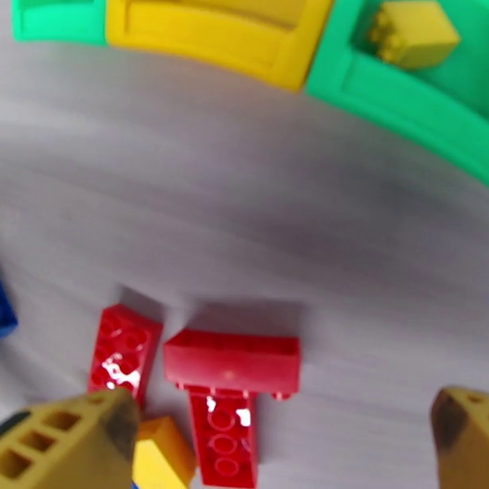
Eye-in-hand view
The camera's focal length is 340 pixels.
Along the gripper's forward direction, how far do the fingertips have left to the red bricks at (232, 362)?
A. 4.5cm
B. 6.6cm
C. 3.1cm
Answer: A
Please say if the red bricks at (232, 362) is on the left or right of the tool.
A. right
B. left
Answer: B
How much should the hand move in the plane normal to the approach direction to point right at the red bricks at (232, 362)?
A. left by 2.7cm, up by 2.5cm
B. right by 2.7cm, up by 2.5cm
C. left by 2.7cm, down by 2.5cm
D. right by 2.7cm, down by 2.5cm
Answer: C
